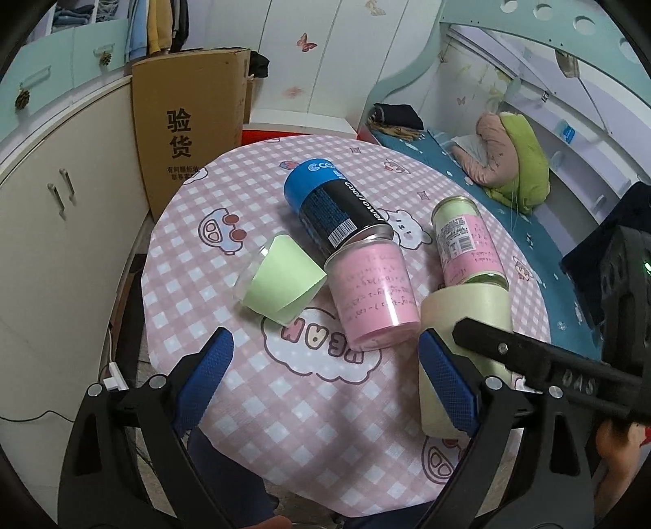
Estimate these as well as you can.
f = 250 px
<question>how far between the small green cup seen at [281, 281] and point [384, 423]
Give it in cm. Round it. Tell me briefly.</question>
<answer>Somewhere around 13 centimetres.</answer>
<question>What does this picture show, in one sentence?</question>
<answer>A two-fingered gripper with blue pads is held over a round table with a checked cartoon tablecloth, on which several cans and a light green cup are grouped together.</answer>
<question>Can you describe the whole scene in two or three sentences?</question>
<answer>A round table covered with a pink and white checked cartoon cloth stands in a bedroom, holding a blue and black can, two pink and green cans, a pale green cup and a pale yellow-green cylinder. Behind it are white cabinets, a cardboard box and a teal bed with bundled bedding on it. A black gripper with blue pads reaches in from the bottom of the view.</answer>
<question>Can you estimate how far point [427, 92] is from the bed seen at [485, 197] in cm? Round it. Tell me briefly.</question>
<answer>88 centimetres or so.</answer>
